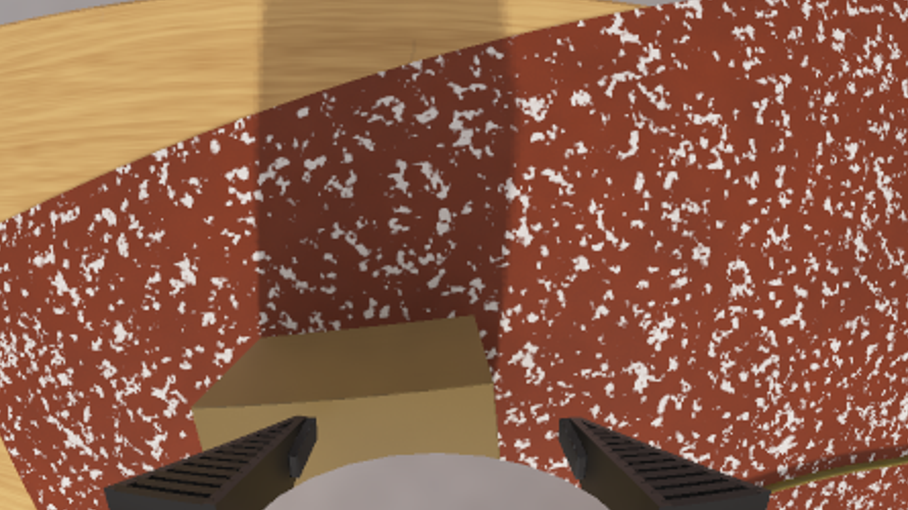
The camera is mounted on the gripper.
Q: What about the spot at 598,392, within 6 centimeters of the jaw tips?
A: Nope
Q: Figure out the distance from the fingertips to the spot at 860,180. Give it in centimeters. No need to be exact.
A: 22 centimeters
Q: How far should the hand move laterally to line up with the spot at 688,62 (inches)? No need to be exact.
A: Right 4 inches
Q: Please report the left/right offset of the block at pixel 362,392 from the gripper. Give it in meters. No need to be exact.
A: Left 0.02 meters
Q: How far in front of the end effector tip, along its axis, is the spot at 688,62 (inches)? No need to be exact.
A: 3 inches
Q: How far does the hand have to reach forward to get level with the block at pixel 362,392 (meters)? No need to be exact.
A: 0.01 meters
